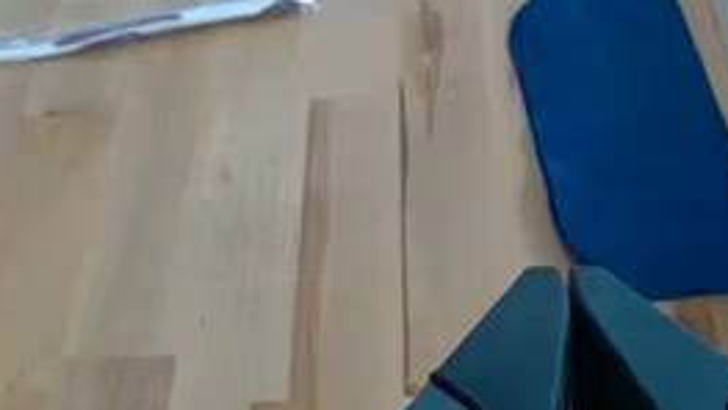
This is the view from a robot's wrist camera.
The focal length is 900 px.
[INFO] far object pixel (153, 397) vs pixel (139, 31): Pixel (139, 31).
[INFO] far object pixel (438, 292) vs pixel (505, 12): Pixel (505, 12).
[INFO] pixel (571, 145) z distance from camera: 41.7 cm.
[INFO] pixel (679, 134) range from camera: 42.1 cm.
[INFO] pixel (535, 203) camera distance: 40.2 cm.
